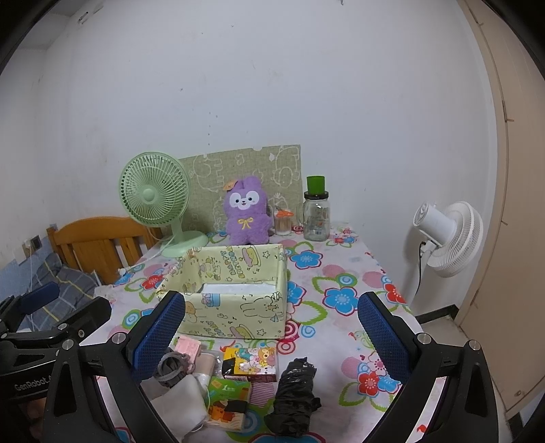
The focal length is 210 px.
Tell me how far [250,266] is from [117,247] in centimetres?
77.1

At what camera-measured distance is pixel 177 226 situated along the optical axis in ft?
2.03

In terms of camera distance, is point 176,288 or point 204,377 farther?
point 176,288

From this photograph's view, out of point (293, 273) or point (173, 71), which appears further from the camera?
point (173, 71)

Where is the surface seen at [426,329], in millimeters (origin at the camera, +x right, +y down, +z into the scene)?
(955, 588, 926)

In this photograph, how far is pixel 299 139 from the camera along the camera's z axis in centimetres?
62.5

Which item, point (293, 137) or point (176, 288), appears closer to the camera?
point (176, 288)

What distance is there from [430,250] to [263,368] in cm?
68.3

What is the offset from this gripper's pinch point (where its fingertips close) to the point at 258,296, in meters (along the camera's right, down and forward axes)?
(-0.017, 0.045, 0.133)

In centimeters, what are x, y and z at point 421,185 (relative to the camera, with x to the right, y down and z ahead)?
(59.1, -18.9, 65.5)

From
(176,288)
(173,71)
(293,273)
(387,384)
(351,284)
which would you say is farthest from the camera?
(173,71)

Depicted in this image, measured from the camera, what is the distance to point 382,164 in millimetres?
639

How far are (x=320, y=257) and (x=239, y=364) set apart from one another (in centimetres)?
34.6

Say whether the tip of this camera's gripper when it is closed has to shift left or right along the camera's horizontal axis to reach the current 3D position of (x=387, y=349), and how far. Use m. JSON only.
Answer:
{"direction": "right", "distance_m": 0.048}

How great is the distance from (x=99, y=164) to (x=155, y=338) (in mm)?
960

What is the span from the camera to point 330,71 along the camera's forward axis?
521 mm

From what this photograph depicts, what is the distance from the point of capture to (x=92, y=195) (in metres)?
0.69

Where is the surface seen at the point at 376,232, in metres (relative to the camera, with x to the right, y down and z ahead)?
(0.409, -0.004, 0.737)

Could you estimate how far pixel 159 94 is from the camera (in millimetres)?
552

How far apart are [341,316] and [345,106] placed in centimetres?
62.3

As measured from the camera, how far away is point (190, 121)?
600 mm

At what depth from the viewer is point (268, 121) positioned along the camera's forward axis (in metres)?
0.60

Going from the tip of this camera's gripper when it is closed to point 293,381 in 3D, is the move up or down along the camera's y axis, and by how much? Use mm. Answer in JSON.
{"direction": "down", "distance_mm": 140}

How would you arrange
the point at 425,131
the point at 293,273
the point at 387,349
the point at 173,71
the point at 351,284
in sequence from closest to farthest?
the point at 387,349, the point at 351,284, the point at 293,273, the point at 173,71, the point at 425,131

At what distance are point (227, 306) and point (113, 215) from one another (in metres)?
0.80

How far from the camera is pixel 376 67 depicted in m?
0.49

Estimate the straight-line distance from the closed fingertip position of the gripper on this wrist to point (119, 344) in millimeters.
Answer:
94
